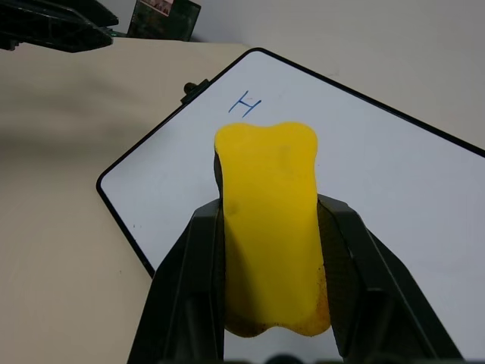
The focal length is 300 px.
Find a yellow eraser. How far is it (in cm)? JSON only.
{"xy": [275, 273], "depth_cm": 8.4}
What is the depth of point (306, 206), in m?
0.092
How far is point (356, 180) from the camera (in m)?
0.188
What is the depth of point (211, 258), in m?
0.068
